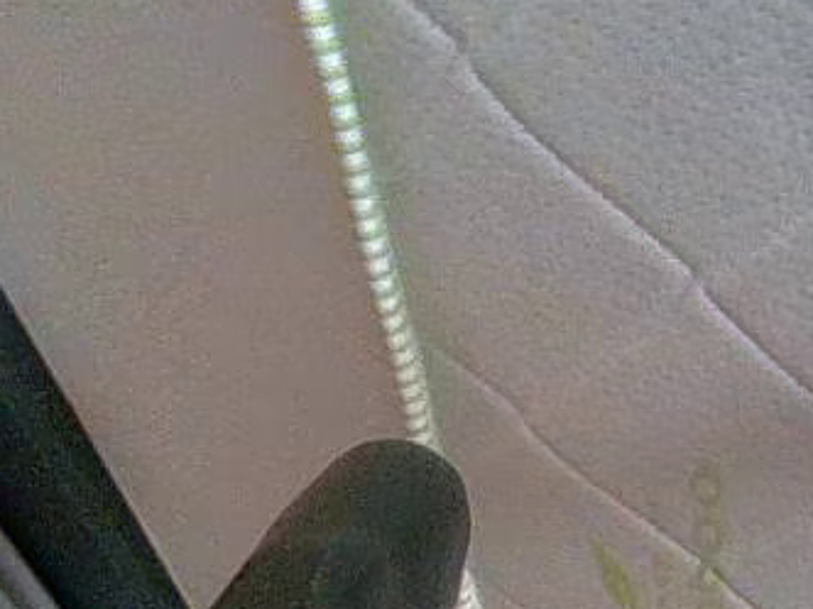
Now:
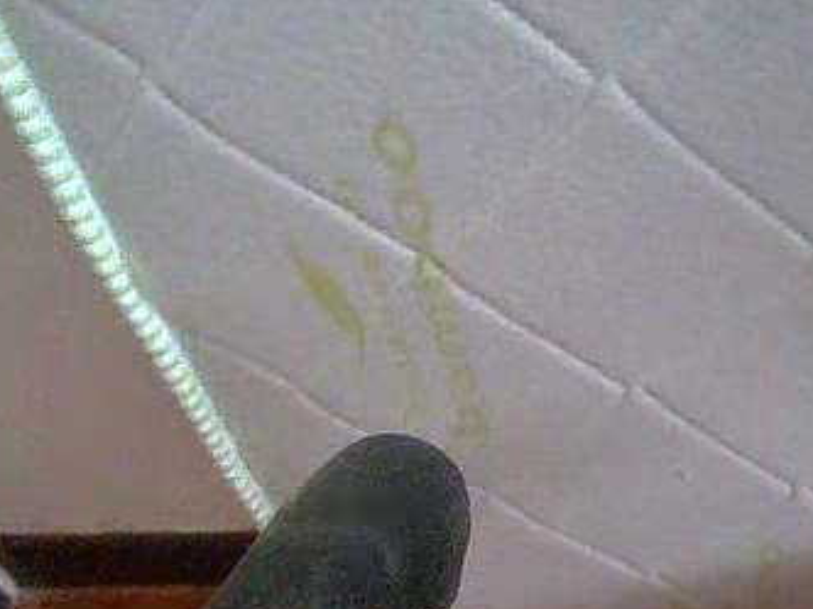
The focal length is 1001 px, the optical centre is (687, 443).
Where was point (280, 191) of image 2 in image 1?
[604, 507]
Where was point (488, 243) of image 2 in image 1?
[765, 564]
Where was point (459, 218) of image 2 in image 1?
[745, 544]
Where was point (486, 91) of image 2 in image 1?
[793, 462]
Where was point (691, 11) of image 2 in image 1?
out of view
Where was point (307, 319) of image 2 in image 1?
[596, 596]
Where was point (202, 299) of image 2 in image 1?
[515, 570]
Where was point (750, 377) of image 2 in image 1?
out of view
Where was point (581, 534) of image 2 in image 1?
out of view
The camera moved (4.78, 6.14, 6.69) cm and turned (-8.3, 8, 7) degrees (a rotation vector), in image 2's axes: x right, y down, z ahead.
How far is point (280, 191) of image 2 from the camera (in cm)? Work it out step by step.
In image 1: (604, 507)
Lens distortion: small
Without the rotation = (604, 507) rotated by (8.3, -8, -7) degrees = (460, 380)
Disparity in y = 380 - 191 = 189 px
Pixels from centre = 380 - 443 = -63 px
Depth = (focal length * move down - pixels from centre * move ahead) / disparity = (1001 * 6.14 - (-63) * 6.69) / 189 = (6146.14 - (-421.47)) / 189 = 6567.61 / 189 = 34.7 cm
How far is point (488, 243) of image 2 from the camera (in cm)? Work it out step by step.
In image 1: (765, 564)
Lens distortion: small
Without the rotation = (765, 564) rotated by (8.3, -8, -7) degrees = (630, 417)
Disparity in y = 417 - 243 = 174 px
Pixels from centre = 417 - 443 = -26 px
Depth = (focal length * move down - pixels from centre * move ahead) / disparity = (1001 * 6.14 - (-26) * 6.69) / 174 = (6146.14 - (-173.94)) / 174 = 6320.08 / 174 = 36.3 cm
